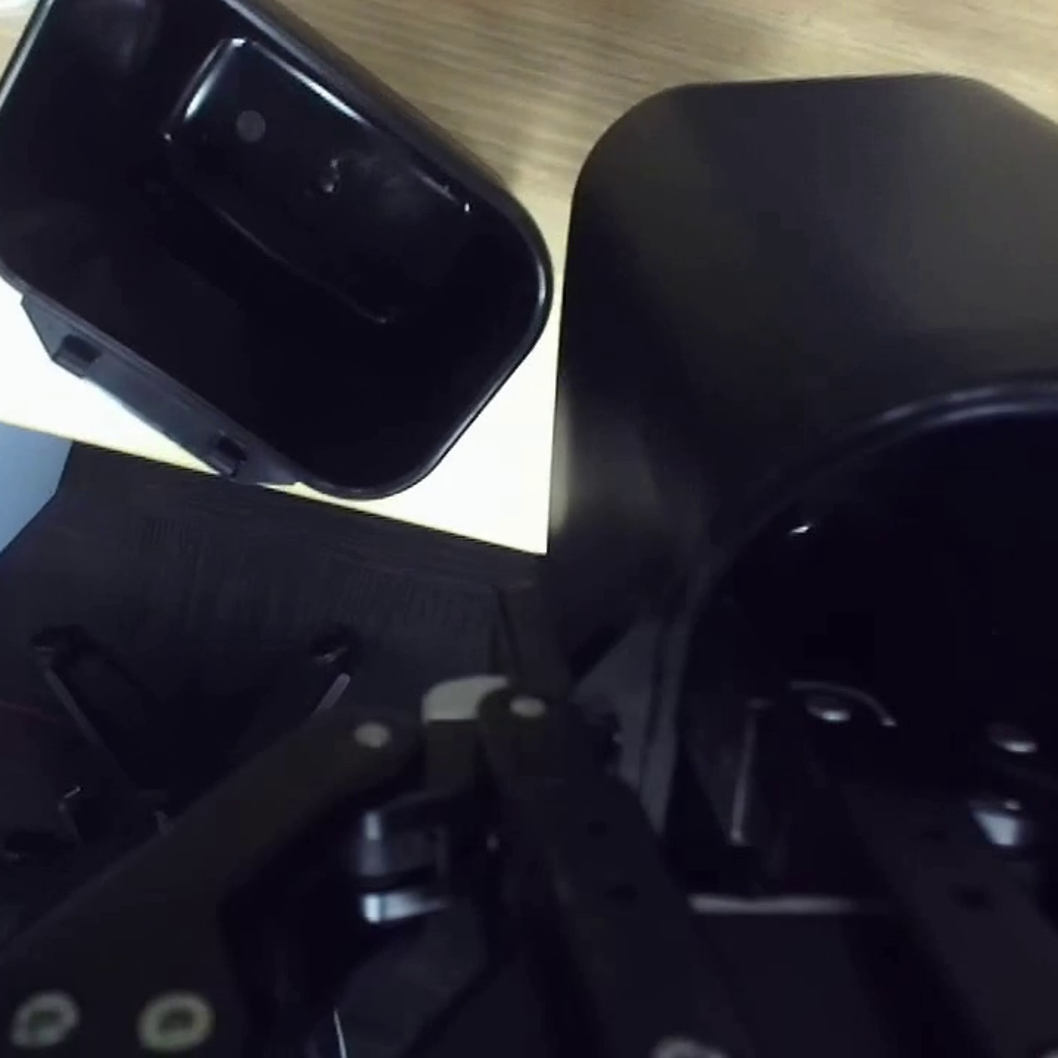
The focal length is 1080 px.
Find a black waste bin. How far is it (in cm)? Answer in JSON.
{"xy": [274, 262], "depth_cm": 52.2}
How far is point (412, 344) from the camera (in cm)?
50.4
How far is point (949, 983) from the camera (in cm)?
7.7
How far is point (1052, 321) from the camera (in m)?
0.135
